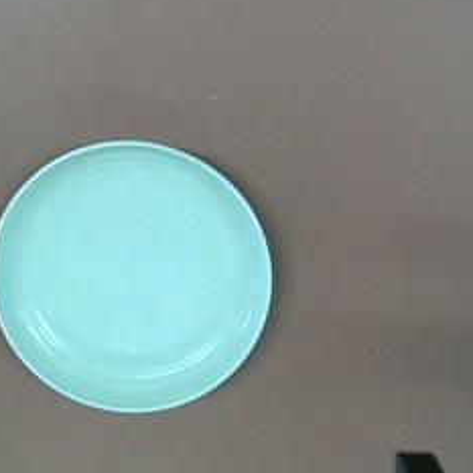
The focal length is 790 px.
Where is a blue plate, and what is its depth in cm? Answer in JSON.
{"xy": [128, 250], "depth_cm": 56.9}
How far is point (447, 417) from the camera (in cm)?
59.1
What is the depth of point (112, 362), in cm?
58.2
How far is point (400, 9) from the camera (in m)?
0.54
